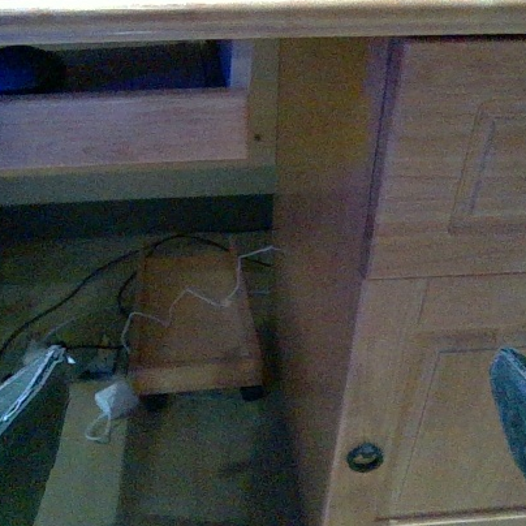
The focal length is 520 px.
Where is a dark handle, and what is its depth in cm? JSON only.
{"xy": [365, 458], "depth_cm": 58.6}
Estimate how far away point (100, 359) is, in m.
1.165
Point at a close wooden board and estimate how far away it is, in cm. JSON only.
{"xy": [72, 130], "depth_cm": 33.9}
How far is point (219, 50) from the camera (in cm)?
35.4
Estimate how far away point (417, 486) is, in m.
0.616
